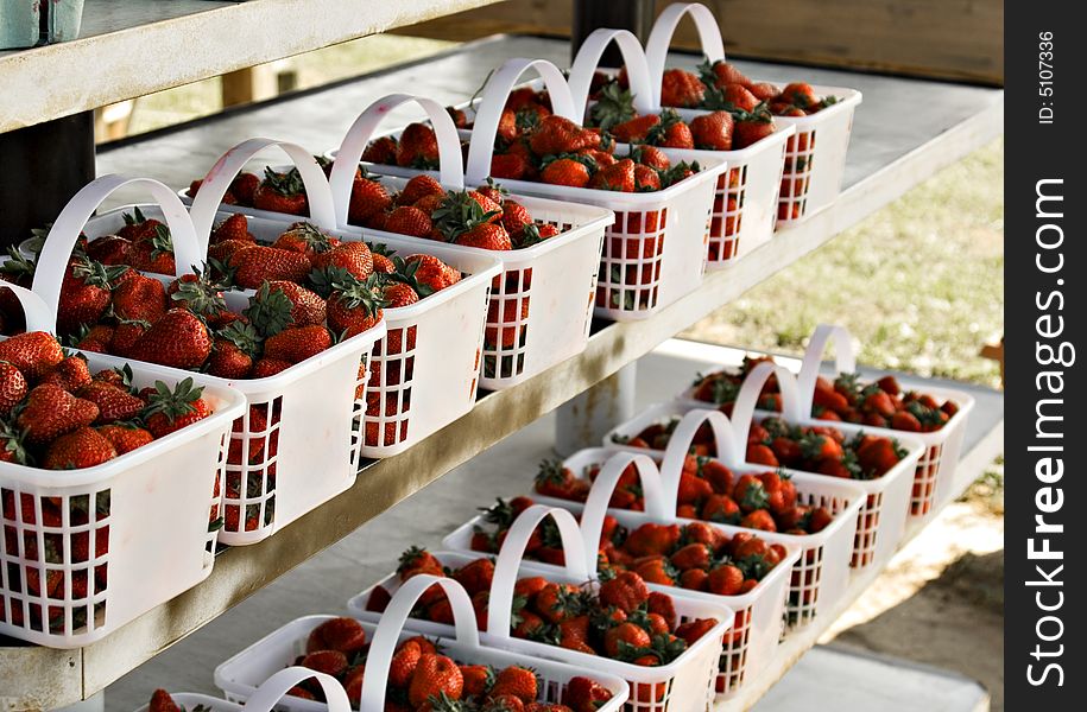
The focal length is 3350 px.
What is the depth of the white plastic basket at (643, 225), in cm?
283.4
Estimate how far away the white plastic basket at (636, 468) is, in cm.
316.5
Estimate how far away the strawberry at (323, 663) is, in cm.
299.5
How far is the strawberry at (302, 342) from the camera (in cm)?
241.4
